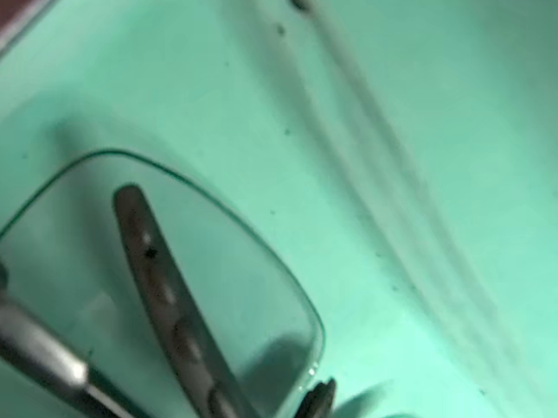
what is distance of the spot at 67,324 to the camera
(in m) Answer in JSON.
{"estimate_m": 0.086}
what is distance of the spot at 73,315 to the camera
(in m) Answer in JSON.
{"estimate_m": 0.086}
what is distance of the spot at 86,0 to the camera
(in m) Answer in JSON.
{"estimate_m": 0.076}
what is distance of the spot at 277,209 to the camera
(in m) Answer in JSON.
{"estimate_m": 0.095}
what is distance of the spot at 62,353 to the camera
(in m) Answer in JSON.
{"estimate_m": 0.085}
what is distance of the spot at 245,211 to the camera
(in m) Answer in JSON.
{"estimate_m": 0.093}
